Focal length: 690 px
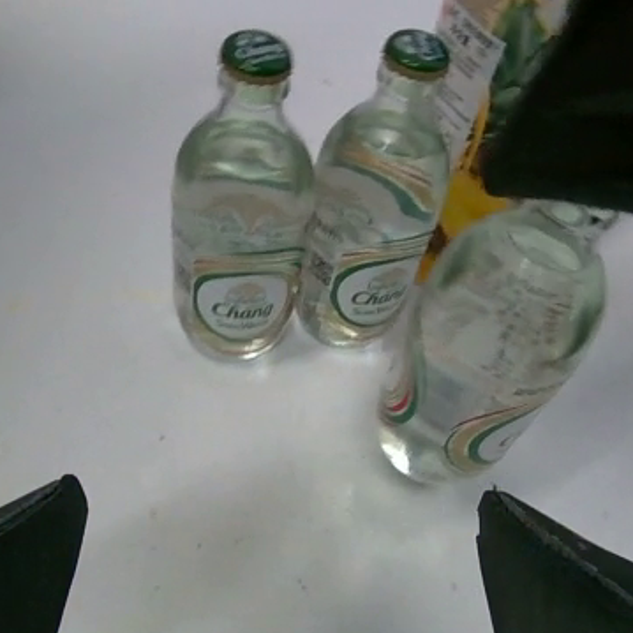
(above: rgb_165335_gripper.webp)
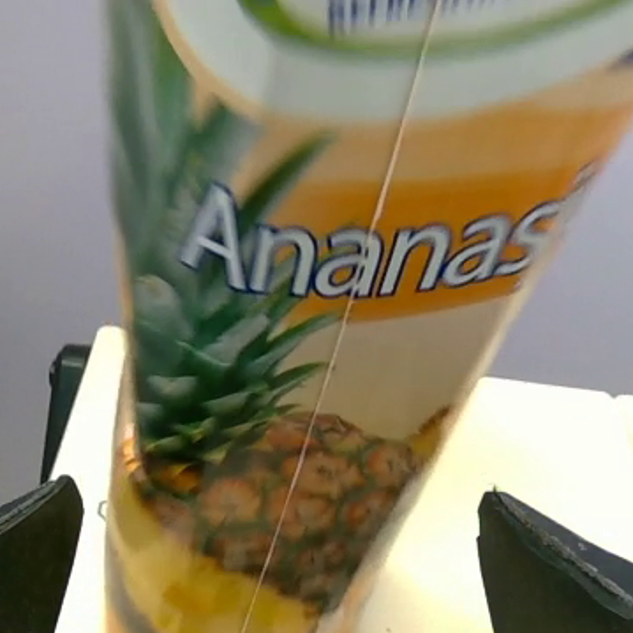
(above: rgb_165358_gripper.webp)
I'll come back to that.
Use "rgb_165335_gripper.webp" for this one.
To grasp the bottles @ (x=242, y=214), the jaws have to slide left.
